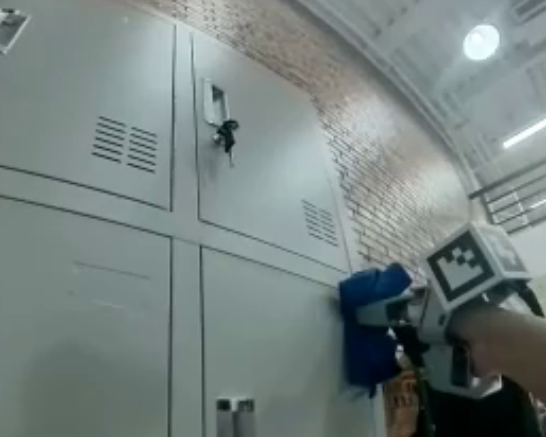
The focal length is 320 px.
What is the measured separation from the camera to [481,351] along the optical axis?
0.953 feet

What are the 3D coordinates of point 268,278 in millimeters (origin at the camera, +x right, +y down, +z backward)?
(-3, 65, -355)

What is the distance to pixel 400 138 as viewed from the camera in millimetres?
4000

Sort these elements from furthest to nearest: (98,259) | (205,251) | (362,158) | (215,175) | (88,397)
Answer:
(362,158) → (215,175) → (205,251) → (98,259) → (88,397)

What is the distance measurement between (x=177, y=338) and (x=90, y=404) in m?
0.091

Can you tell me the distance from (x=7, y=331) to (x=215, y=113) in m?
0.393

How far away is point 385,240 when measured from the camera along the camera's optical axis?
7.663 ft

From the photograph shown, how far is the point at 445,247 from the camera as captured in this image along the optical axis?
323 millimetres

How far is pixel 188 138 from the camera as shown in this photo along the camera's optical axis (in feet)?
1.298

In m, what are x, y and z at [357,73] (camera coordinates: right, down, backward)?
(1.087, -1.836, -4.275)

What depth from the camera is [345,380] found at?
14.19 inches

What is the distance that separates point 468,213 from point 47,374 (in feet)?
18.608

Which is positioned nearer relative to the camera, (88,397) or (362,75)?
(88,397)

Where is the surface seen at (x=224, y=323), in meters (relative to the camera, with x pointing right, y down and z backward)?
(-0.043, 0.095, -0.282)

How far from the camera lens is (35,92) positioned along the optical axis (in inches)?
11.25

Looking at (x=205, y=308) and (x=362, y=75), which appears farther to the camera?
(x=362, y=75)

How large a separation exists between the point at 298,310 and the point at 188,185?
0.608 feet

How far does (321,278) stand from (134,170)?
26.4 centimetres

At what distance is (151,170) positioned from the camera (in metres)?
0.326

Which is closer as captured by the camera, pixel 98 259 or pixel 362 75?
pixel 98 259

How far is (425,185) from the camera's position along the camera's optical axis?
3.843 metres

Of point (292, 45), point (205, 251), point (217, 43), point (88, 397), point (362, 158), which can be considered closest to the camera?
point (88, 397)

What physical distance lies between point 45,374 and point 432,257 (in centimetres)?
35.9
